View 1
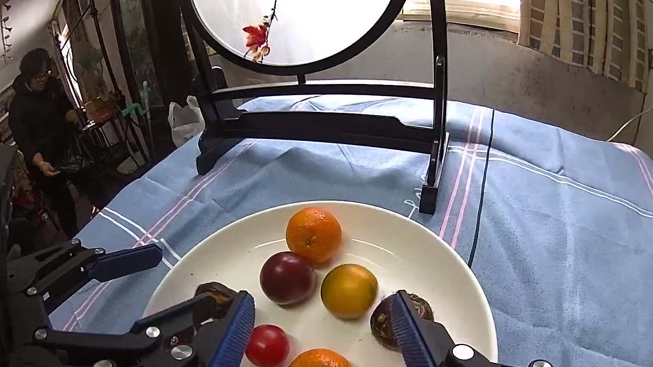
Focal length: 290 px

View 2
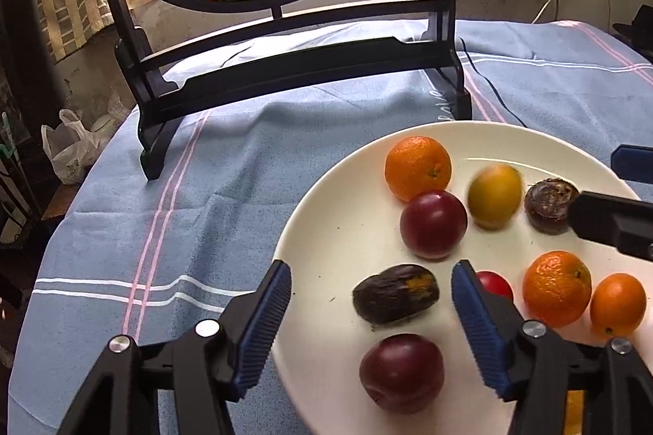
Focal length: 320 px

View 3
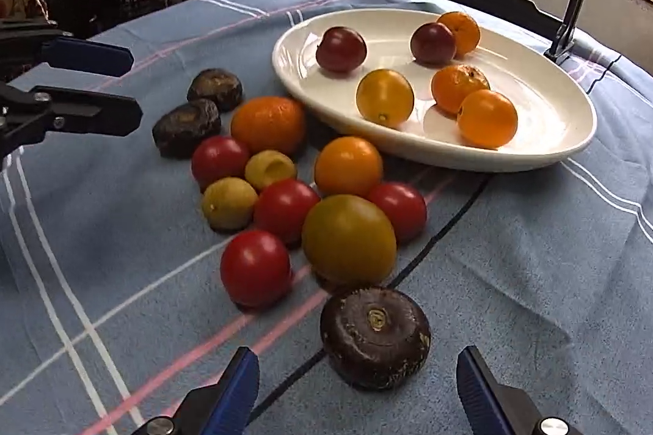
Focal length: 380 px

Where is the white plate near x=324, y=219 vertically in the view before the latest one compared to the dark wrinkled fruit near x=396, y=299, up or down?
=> Up
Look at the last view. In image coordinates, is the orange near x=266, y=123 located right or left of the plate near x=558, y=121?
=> Left
